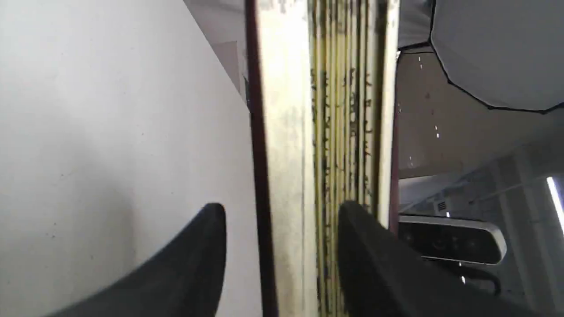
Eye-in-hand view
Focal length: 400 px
Depth to the spot at pixel x=335, y=29, please. Give it in millimetres. Tell me briefly.
=> It's 129 mm away.
The spot at pixel x=389, y=302: less than 36 mm from camera? Return a boolean.
=> False
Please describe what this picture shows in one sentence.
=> A long, pale yellowish object with thin lengthwise strips and dark edges stands in front of a blurry dark gripper, with a plain light grey surface on the left and grey and black shapes on the right.
Next, the distance between the spot at pixel x=146, y=160 and the spot near x=286, y=132. Give it in millimetres. Tell me briefly.
=> It comes to 218 mm.
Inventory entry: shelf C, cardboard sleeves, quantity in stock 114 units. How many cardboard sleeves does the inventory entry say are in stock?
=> The entry lists 114 units in stock.
Which of the spot at pixel x=153, y=244 and the spot near x=286, y=132 is the camera farther from? Tell me briefly.
=> It would be the spot at pixel x=153, y=244.
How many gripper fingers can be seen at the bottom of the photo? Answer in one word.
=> Two
